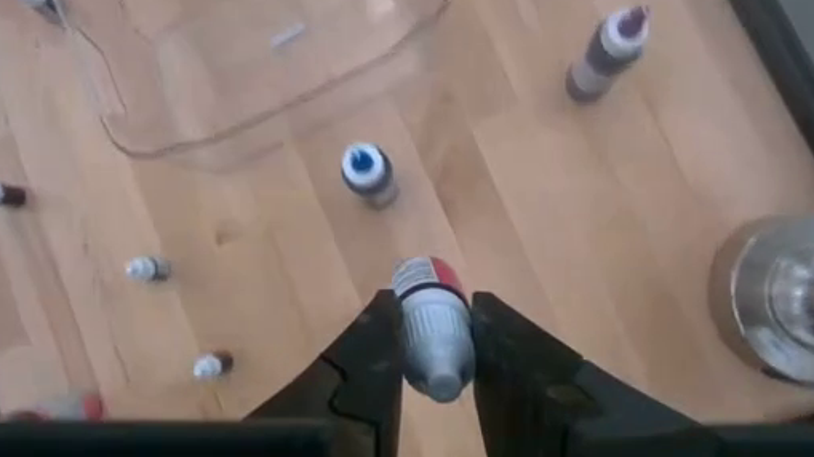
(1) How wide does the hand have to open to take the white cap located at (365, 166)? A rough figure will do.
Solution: 3 centimetres.
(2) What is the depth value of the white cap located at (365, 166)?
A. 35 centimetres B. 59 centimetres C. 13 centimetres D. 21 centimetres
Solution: A
